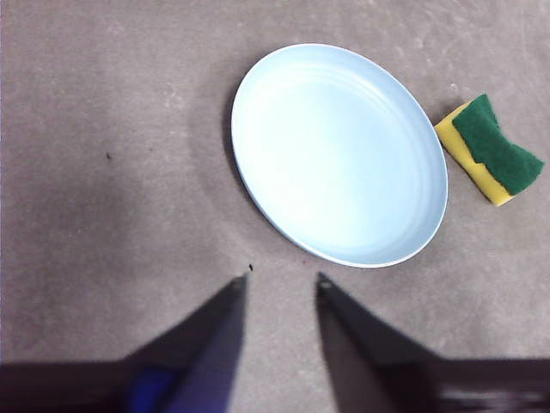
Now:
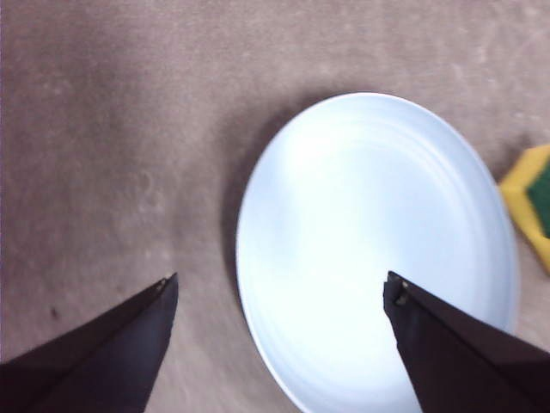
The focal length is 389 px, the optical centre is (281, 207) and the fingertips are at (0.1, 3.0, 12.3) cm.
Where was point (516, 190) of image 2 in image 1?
[447, 126]
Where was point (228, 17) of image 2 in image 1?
[227, 2]
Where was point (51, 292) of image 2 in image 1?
[106, 144]
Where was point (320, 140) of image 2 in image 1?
[292, 76]
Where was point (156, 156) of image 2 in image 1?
[178, 76]
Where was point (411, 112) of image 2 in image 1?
[360, 63]
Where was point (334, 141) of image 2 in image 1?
[303, 79]
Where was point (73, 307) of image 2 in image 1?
[120, 155]
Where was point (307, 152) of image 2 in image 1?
[282, 83]
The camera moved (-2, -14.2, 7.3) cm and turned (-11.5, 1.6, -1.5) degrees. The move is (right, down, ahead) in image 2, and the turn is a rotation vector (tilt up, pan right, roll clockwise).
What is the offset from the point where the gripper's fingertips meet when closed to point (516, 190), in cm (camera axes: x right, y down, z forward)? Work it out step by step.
Match in image 1: (447, 126)
Lens distortion: small
Corrected for the turn = (447, 126) rotated by (11.5, -1.6, 1.5) degrees = (448, 46)
Shift in y = 46 - 190 = -144 px
Pixels from centre = 46 - 207 = -161 px
Depth = (focal length * move down - pixels from centre * move ahead) / shift = (389 * (-14.2) - (-161) * 7.3) / (-144) = (-5523.8 - (-1175.3)) / (-144) = -4348.5 / (-144) = 30.2 cm
Right of the camera ≈ 18.1 cm
Down from the camera ≈ -1.3 cm
From the fingertips = (right, down, depth) - fingertips = (18.1, -1.3, 30.2) - (0.1, 3.0, 12.3) = (18.0, -4.3, 17.9) cm
Would the fingertips close on that exact spot? no
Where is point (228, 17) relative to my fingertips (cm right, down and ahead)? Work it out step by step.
Match in image 1: (227, 2)
Lens distortion: small
Corrected for the turn = (227, 2) rotated by (11.5, -1.6, 1.5) degrees = (215, -114)
Shift in y = -114 - 17 = -131 px
Pixels from centre = -114 - 207 = -321 px
Depth = (focal length * move down - pixels from centre * move ahead) / shift = (389 * (-14.2) - (-321) * 7.3) / (-131) = (-5523.8 - (-2343.3)) / (-131) = -3180.5 / (-131) = 24.3 cm
Right of the camera = (x - centre x) * depth / focal length = (228 - 281) * 24.3 / 389 = -3.3 cm
Down from the camera = (y - centre y) * depth / focal length = (17 - 207) * 24.3 / 389 = -11.9 cm
From the fingertips = (right, down, depth) - fingertips = (-3.3, -11.9, 24.3) - (0.1, 3.0, 12.3) = (-3.4, -14.9, 12.0) cm
Would the fingertips close on that exact spot? no
